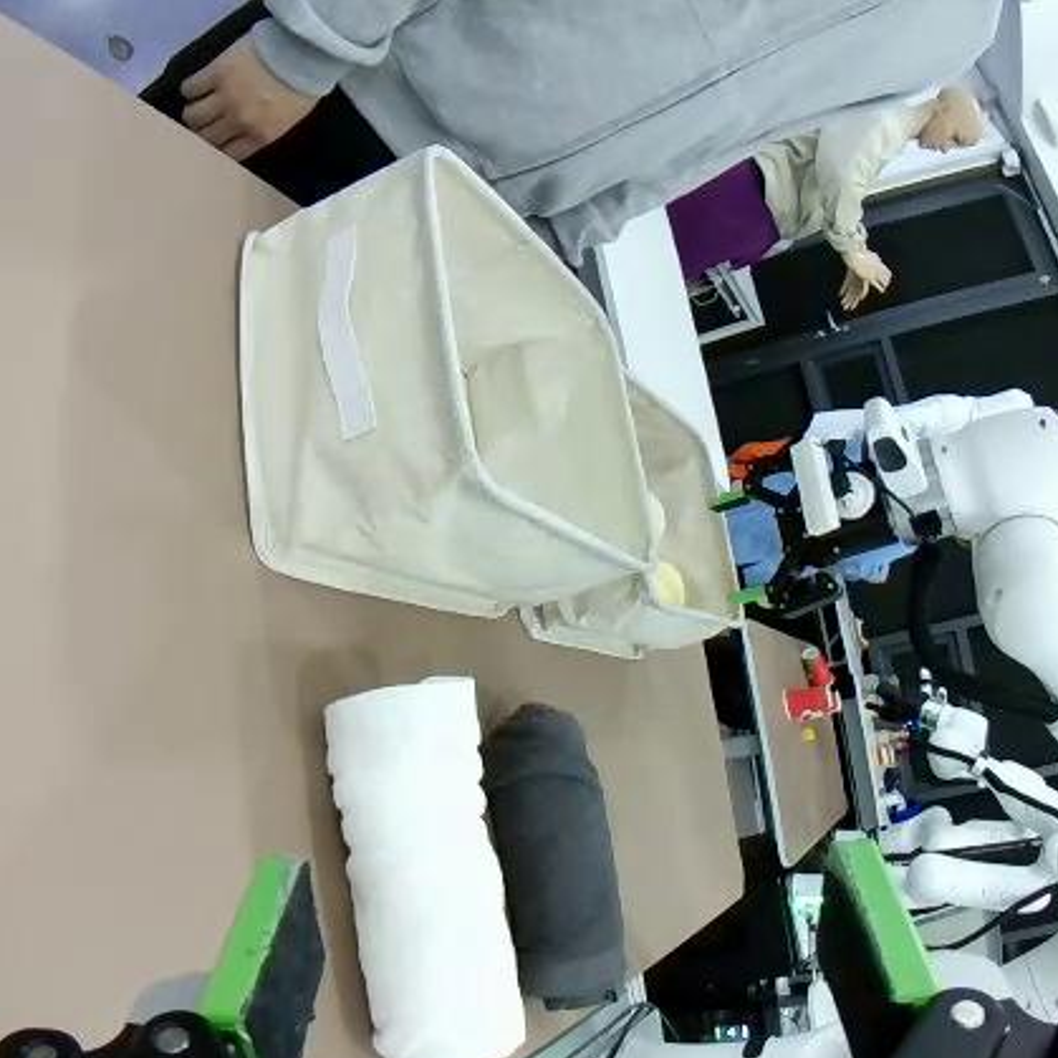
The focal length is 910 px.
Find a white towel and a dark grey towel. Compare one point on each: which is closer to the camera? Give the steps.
White towel: pixel (420, 869), depth ~ 44.3 cm
Dark grey towel: pixel (561, 854), depth ~ 59.0 cm
Depths: 44.3 < 59.0
Answer: white towel
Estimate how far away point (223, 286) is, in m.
0.48
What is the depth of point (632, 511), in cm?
67.9
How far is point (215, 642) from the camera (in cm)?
42.7
